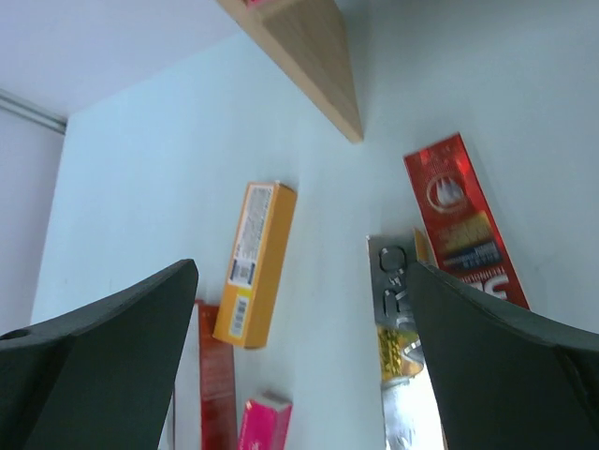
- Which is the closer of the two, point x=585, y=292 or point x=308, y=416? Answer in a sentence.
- It's point x=585, y=292.
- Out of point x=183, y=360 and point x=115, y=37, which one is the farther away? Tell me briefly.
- Farther: point x=115, y=37
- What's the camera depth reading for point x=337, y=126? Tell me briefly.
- Close to 0.386 m.
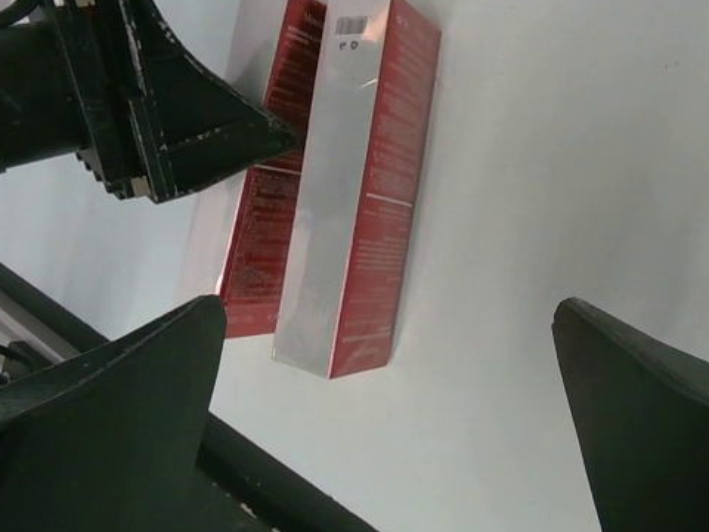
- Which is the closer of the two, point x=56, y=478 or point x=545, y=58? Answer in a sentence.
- It's point x=56, y=478.
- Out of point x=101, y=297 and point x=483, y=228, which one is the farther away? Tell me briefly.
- Farther: point x=101, y=297
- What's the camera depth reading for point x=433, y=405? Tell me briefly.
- Close to 0.321 m.
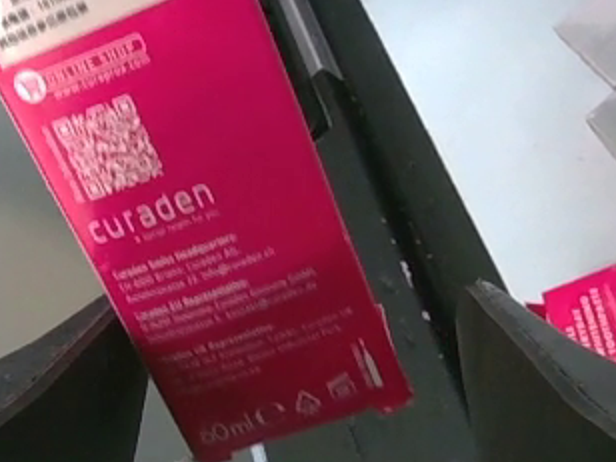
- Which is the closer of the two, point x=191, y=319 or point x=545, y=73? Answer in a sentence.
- It's point x=191, y=319.
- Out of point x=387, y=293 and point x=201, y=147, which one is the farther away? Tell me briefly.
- Farther: point x=387, y=293
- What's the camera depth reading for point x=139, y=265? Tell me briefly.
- Close to 0.110 m.
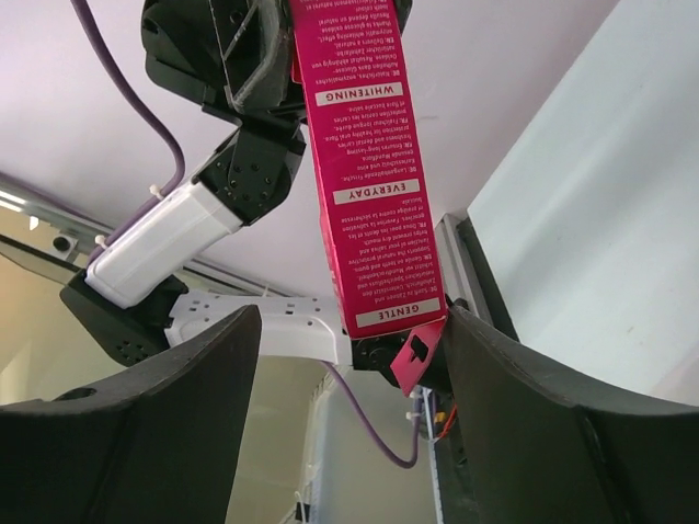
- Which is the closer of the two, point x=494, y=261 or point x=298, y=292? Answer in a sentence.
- It's point x=494, y=261.
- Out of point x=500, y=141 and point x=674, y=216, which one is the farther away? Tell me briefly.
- Farther: point x=500, y=141
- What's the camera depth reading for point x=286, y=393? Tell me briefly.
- Close to 1.098 m.
